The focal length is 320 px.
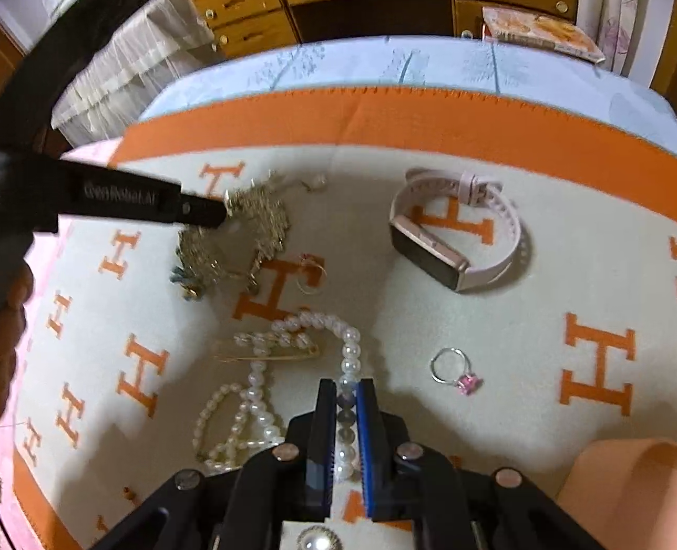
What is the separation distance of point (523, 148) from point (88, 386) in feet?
1.183

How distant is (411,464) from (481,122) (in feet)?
0.702

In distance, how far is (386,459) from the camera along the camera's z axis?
0.070 metres

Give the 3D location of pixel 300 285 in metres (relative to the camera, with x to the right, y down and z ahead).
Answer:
(-0.020, 0.006, 0.171)

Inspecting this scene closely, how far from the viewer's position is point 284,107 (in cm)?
25.2

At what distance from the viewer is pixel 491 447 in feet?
0.372

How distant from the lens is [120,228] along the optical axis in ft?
0.820

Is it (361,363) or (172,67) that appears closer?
(361,363)

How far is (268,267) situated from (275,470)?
0.130m

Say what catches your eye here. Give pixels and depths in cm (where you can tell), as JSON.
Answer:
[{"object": "pearl necklace", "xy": [350, 362]}, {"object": "peach tray", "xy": [659, 510]}, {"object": "pearl pin", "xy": [268, 350], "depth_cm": 15.8}, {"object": "ring", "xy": [454, 371]}, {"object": "watch", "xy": [454, 242]}]

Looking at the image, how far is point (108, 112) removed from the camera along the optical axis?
1185mm

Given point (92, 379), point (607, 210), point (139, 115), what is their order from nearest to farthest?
point (607, 210)
point (92, 379)
point (139, 115)

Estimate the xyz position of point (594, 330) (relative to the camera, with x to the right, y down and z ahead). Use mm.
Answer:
(126, 24, 120)

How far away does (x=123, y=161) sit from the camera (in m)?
0.311

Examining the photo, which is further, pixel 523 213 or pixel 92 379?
pixel 92 379

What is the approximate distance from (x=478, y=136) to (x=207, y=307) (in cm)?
20.4

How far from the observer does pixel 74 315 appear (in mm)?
225

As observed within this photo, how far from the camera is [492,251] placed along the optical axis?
0.495ft
